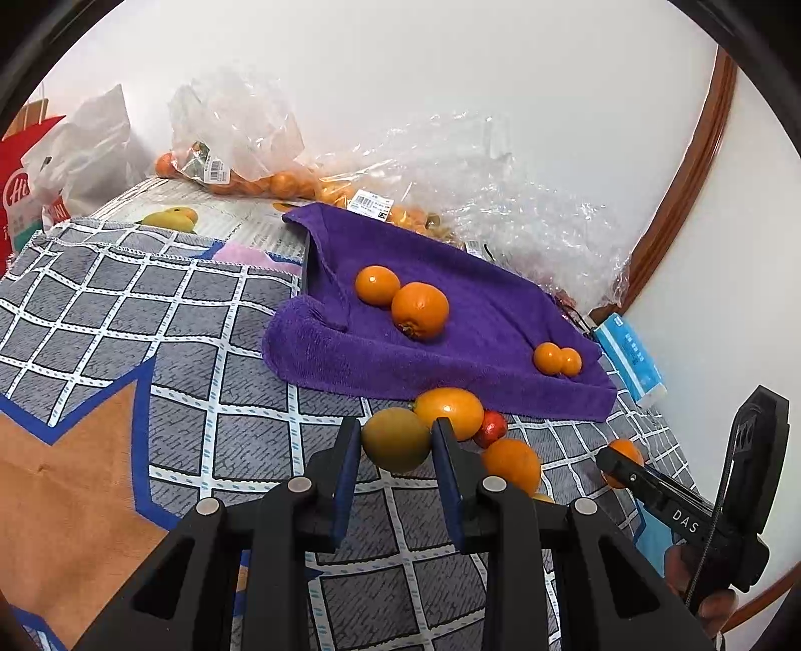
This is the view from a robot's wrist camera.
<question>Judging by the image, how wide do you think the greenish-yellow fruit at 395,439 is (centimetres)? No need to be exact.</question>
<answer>3 centimetres</answer>
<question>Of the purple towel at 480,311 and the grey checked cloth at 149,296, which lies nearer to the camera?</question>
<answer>The grey checked cloth</answer>
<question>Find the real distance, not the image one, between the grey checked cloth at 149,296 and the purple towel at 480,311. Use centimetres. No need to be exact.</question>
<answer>31 centimetres</answer>
